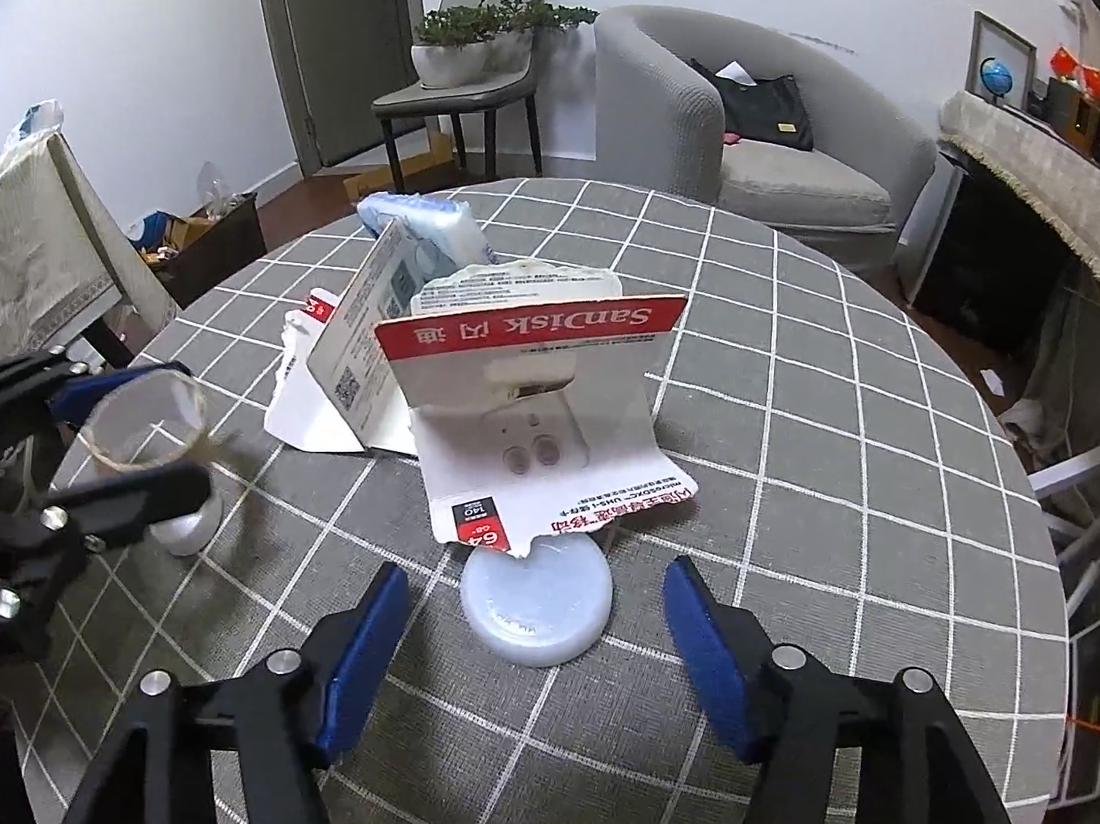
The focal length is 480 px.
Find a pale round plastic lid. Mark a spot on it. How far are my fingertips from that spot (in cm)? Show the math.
Where the fingertips would meet: at (539, 571), depth ≈ 12.9 cm
Pale round plastic lid: at (538, 608), depth ≈ 11.1 cm
Forward = object depth − fingertip depth = 11.1 − 12.9 = -1.8 cm
Right of the fingertips ≈ 0.0 cm
Down from the fingertips ≈ 0.4 cm
Straight-line distance = √(forward² + right² + down²) = √((-1.8)² + 0.0² + 0.4²) = 1.8 cm
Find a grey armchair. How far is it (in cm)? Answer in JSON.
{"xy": [844, 196], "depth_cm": 71.9}
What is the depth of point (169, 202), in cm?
132.6
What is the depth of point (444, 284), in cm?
15.0
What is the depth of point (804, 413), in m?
0.159
